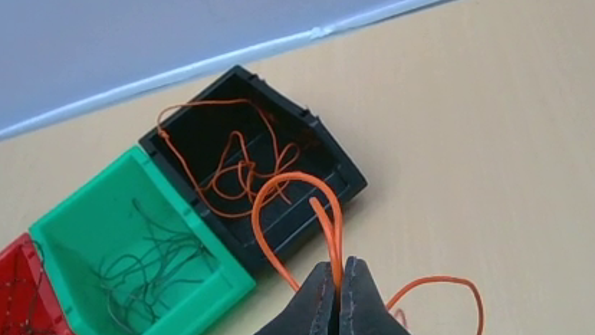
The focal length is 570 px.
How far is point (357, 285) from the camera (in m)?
0.122
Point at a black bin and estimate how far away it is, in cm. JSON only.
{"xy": [197, 130], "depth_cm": 53.7}
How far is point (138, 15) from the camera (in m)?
0.667
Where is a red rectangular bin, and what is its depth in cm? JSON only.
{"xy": [0, 324], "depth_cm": 50.4}
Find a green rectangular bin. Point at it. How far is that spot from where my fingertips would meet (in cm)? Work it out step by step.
Where the fingertips would meet: pixel (342, 275), depth ≈ 14.9 cm
Green rectangular bin: pixel (144, 278), depth ≈ 51.4 cm
Ahead = object depth - fingertip depth = 51.4 - 14.9 = 36.5 cm
Right of the fingertips ≈ -19.2 cm
Down from the fingertips ≈ 5.0 cm
Total distance = √(ahead² + right² + down²) = √(36.5² + (-19.2)² + 5.0²) = 41.5 cm
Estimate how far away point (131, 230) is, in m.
0.544
